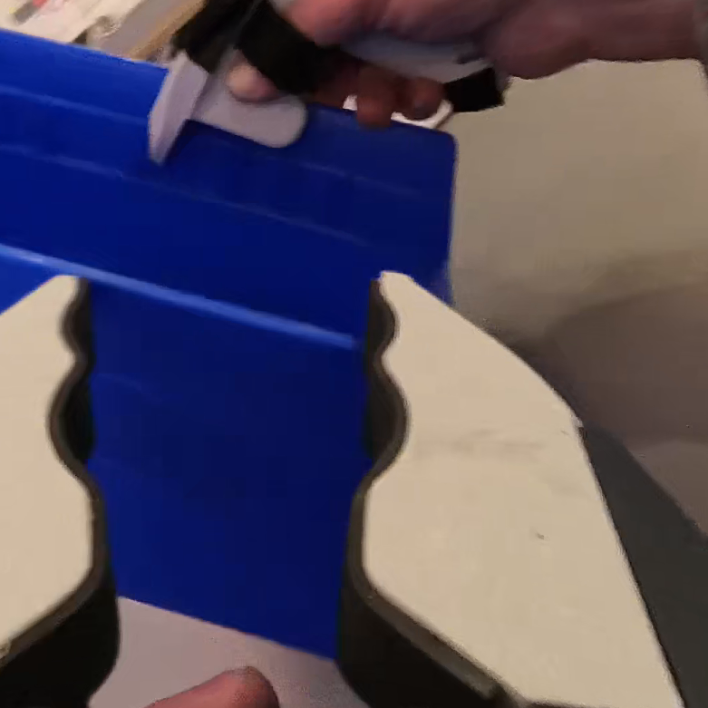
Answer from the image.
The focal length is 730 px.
1. From where this photo was taken, how far away is the surface at (270,499)?
0.163 m
2. the depth at the surface at (75,204)?
0.336 m
3. How distant is the surface at (606,397) from the surface at (373,84)?
0.153 m
4. Camera distance of the surface at (373,84)?
0.304 m
